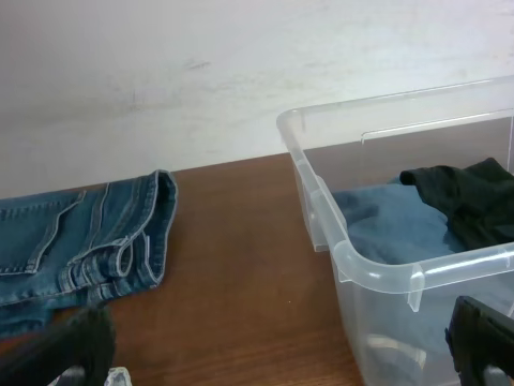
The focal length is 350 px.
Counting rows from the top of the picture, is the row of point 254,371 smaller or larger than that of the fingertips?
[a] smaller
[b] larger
b
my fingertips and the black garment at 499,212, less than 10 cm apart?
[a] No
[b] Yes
a
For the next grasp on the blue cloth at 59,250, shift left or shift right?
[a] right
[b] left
b
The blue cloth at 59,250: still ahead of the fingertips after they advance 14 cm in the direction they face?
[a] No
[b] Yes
b
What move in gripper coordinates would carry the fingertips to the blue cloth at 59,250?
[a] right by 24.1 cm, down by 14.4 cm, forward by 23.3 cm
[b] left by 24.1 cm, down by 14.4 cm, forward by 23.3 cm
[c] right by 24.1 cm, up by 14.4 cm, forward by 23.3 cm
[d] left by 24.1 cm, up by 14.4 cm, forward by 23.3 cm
b
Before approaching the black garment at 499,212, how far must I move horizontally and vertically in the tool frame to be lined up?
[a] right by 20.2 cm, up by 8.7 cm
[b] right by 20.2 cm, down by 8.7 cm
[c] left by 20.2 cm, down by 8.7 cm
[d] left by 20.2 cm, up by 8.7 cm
b
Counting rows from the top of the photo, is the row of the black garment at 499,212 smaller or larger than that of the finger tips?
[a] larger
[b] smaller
b
